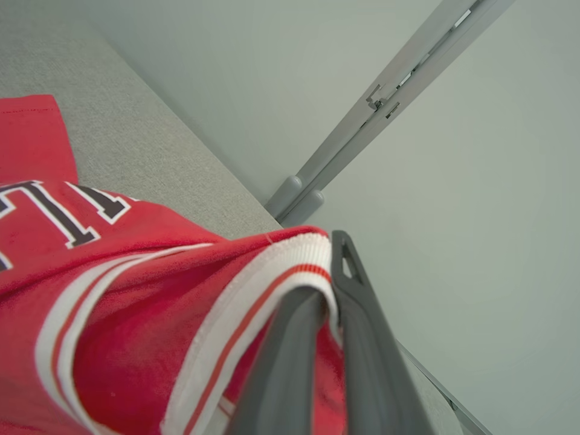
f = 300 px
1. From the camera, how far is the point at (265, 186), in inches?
28.0 in
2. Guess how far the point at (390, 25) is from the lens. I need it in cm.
43.5 cm
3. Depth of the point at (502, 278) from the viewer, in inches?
21.0 in
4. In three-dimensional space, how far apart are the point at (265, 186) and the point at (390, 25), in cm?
41.2 cm
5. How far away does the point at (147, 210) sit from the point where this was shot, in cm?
25.9 cm
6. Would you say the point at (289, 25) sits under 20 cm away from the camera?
No
